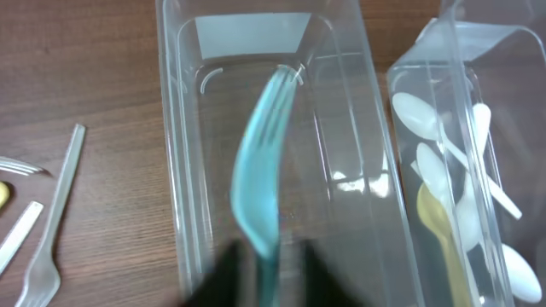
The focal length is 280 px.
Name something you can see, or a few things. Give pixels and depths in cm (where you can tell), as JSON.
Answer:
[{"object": "light blue fork", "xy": [265, 171]}, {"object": "white handle", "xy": [19, 234], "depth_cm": 21.9}, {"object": "clear fork", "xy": [54, 230]}]

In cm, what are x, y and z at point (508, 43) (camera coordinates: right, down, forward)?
(22.7, -10.7, 26.5)

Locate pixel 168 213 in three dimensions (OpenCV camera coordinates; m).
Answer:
(-0.091, 0.051, 0.239)

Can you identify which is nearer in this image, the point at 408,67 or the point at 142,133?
the point at 142,133

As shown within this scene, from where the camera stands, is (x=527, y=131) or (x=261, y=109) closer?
(x=261, y=109)

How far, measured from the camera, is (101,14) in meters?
0.259

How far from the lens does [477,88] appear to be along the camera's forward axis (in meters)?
0.309

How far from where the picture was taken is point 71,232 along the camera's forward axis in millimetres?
225

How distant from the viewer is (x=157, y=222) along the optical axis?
237mm

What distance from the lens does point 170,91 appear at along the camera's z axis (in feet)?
0.554

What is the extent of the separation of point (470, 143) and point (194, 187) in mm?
221

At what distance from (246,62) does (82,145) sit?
0.165 meters

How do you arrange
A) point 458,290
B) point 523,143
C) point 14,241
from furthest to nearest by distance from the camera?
point 523,143, point 458,290, point 14,241

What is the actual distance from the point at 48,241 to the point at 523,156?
1.547ft

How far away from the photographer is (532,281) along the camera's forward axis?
0.267 meters

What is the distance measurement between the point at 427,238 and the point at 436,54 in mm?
168

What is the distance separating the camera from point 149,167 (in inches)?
9.57

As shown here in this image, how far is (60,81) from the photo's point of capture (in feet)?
0.800
